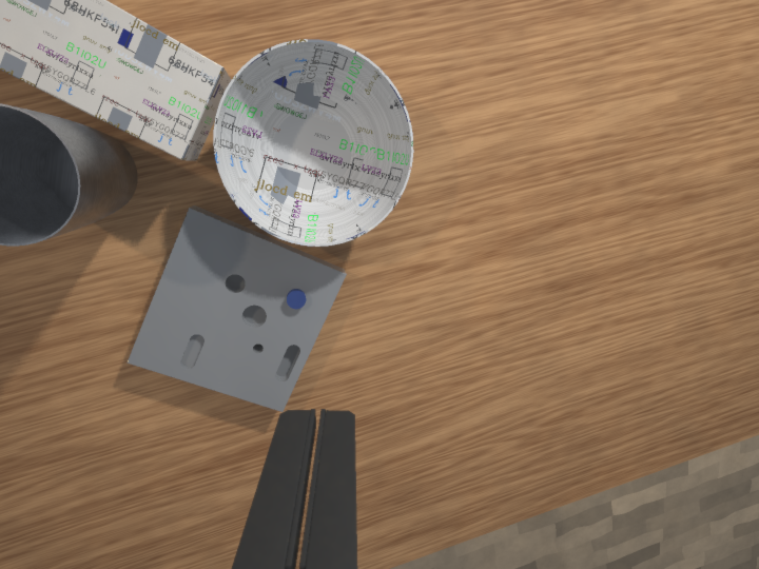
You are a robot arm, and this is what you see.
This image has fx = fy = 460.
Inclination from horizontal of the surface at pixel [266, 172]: 44°
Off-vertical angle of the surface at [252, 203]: 24°
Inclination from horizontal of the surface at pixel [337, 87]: 49°
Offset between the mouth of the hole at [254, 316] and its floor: 1 cm
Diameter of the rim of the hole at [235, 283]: 2 cm
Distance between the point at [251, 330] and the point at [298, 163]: 16 cm
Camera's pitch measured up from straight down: 18°
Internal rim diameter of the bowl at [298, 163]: 15 cm
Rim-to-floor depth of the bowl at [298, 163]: 6 cm
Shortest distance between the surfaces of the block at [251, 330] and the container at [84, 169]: 5 cm
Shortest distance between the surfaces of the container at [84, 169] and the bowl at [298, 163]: 7 cm
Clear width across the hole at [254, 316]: 2 cm
